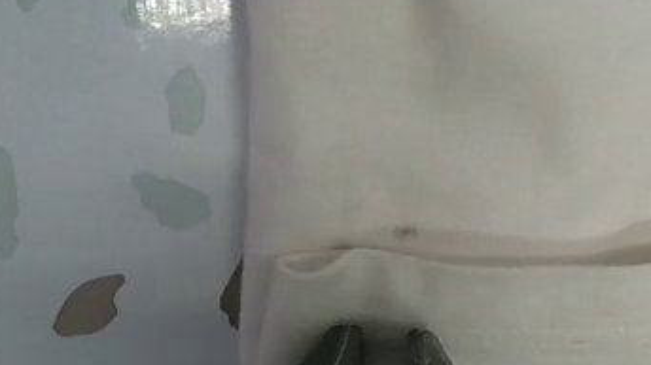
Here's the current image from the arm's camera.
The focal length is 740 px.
Q: What is the forward (approach-axis) distance from the jaw tips to the cream cloth at (563, 48)? I need it in m.
A: Close to 0.052 m.
Q: I need to center on the cream cloth at (563, 48). Shift left or right?
A: Looks like right.
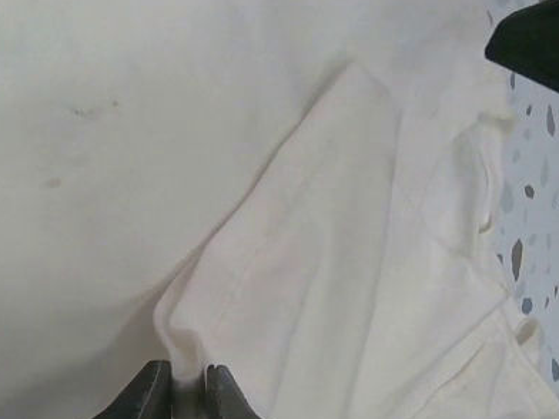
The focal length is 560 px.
Q: What is the forward (approach-axis) distance from the jaw tips to the cream cloth at (352, 294)? I need it in m.
A: Close to 0.082 m.
Q: I need to center on the cream cloth at (352, 294). Shift left or right?
A: Looks like right.
